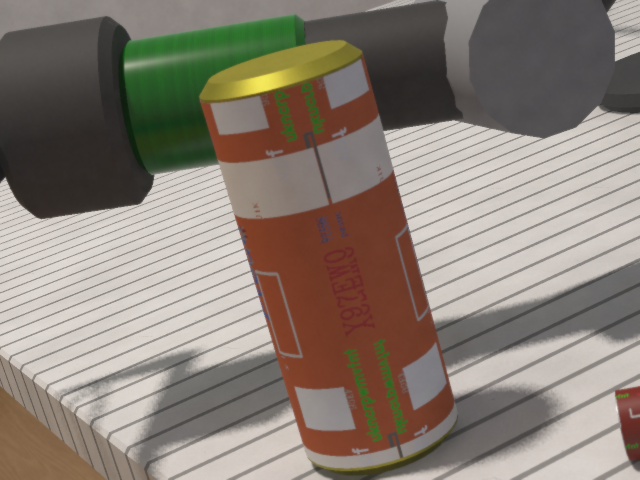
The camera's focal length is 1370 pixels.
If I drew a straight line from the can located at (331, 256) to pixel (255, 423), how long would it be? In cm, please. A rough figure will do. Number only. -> 12
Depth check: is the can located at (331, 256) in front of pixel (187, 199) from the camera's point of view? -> Yes.
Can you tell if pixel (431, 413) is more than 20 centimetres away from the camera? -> Yes.
